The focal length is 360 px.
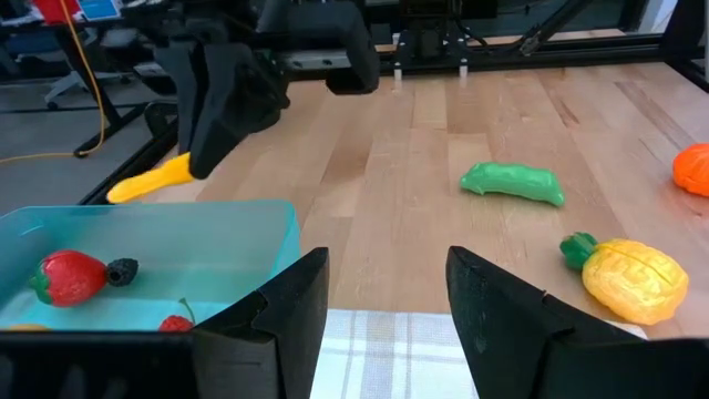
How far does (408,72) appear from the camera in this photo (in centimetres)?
61.9

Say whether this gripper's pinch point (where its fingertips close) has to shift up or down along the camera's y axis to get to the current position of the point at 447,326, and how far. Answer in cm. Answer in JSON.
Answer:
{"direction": "down", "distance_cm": 6.6}

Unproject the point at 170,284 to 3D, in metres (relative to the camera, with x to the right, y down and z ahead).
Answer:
(-0.162, 0.070, 0.308)

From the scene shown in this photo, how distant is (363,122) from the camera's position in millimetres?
509

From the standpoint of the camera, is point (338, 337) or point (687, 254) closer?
point (338, 337)

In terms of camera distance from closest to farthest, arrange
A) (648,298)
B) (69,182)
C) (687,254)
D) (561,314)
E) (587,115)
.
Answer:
(561,314)
(648,298)
(687,254)
(587,115)
(69,182)

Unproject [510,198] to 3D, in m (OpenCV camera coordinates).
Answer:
(0.149, -0.004, 0.351)

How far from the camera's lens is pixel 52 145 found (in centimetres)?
268.7

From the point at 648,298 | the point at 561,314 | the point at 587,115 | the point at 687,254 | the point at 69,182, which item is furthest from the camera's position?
the point at 69,182

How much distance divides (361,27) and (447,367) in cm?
21.0

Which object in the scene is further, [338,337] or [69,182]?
[69,182]

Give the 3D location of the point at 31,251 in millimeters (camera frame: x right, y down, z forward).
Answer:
(-287, 42, 312)

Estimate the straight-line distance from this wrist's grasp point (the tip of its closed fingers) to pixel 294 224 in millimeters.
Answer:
158

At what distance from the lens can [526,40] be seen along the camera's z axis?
579 mm

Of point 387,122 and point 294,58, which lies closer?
point 294,58

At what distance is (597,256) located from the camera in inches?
9.65

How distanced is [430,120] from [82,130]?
332.3 cm

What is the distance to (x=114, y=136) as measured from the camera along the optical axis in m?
2.676

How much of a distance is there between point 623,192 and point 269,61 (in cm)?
34.0

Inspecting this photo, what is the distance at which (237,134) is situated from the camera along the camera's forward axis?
0.227m

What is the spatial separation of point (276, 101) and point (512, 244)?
22.4cm

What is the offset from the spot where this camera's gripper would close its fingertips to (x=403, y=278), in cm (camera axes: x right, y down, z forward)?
(2.7, 4.2, 18.2)

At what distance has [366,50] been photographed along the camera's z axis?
0.206 metres

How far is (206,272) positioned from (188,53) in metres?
0.184

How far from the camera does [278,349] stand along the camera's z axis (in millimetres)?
63

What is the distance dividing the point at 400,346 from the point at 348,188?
194mm

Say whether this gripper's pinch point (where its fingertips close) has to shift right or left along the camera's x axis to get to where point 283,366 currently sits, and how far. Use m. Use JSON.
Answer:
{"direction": "left", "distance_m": 0.024}
